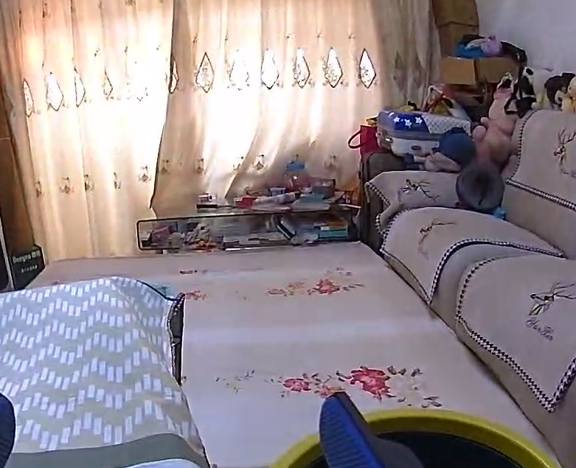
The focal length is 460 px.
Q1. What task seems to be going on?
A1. Possibly reaching over a yellow-rimmed container

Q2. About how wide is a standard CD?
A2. About 12 centimetres

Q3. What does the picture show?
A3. A living room with sunlit curtains, a covered sofa piled with soft toys, a low glass shelf of clutter, and a yellow-rimmed container near the gripper.

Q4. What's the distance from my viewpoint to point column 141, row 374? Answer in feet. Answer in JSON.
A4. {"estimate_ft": 1.0}

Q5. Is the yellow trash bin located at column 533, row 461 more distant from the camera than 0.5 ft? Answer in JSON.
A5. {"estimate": true}

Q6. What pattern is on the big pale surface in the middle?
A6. Red flowers with leafy sprigs

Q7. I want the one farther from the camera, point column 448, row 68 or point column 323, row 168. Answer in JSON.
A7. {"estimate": "point column 323, row 168"}

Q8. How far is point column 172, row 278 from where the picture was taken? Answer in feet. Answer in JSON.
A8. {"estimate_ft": 6.8}

